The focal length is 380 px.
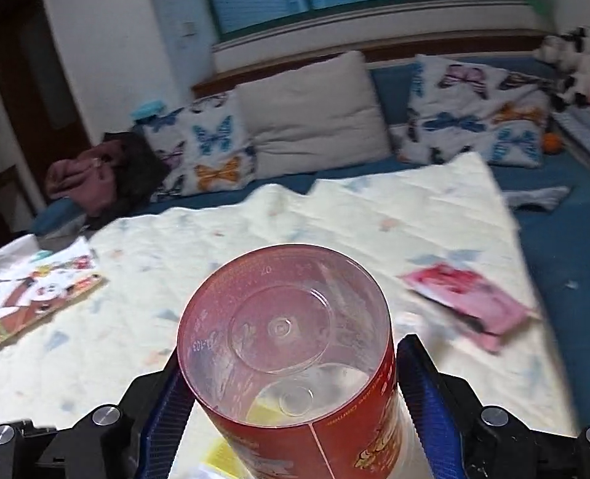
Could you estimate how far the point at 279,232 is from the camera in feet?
1.849

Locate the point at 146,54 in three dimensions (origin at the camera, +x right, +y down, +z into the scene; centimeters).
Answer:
(-81.9, -101.9, 179.7)

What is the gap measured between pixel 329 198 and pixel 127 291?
34.7cm

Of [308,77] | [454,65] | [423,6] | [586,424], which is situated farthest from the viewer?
[423,6]

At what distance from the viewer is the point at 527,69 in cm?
127.5

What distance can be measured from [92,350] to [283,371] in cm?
45.2

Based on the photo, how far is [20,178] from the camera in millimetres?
2480

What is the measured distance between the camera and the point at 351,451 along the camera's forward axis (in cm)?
9.6

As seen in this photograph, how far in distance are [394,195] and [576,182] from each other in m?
0.904

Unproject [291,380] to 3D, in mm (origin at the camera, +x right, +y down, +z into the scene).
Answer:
(-1, 35, 90)

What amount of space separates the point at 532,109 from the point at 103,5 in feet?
7.308

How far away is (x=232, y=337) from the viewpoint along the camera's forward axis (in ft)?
0.321

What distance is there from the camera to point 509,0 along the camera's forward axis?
1634 mm

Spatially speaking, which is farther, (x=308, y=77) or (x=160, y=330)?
(x=308, y=77)

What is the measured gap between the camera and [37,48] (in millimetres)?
2131

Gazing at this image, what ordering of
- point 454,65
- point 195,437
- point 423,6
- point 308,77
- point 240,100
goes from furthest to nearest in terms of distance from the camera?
point 423,6 → point 240,100 → point 308,77 → point 454,65 → point 195,437

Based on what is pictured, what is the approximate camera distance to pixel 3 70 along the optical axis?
6.625 feet

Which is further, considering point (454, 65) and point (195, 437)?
point (454, 65)

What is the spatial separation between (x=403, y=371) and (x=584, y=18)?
1.830m

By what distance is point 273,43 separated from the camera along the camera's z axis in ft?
7.072

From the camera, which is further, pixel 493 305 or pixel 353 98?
pixel 353 98

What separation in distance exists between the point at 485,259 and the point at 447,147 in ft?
3.549

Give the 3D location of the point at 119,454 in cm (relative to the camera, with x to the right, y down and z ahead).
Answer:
(-4.0, 4.8, 6.9)
